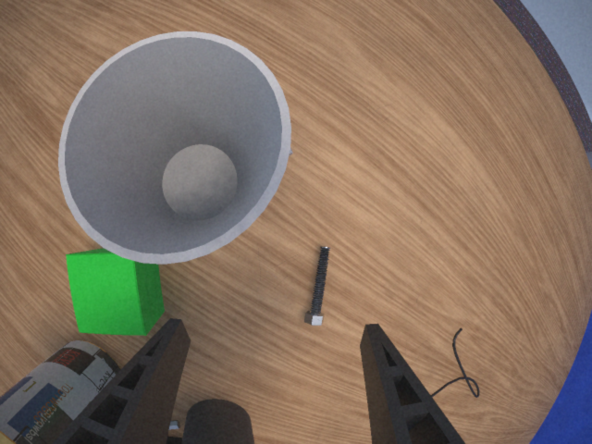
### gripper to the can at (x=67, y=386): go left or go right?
Left, judging by the image.

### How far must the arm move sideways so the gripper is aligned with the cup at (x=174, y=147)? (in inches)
It comes to 2.8 in to the left.

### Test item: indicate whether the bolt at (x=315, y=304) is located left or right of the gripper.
The bolt at (x=315, y=304)? right.

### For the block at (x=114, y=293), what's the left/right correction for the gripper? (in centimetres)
8.7 cm to the left, more or less.

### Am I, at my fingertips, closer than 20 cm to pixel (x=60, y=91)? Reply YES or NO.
NO

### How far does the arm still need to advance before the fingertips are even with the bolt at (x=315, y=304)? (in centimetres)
7.2 cm ahead.

